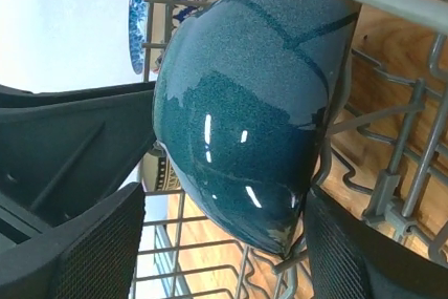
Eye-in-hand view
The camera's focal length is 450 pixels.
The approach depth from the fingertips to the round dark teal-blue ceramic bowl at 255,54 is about 3 centimetres.
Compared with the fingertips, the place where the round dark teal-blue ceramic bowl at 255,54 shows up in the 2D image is higher.
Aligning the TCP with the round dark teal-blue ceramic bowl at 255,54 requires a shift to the right.
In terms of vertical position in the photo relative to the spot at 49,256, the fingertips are further up.
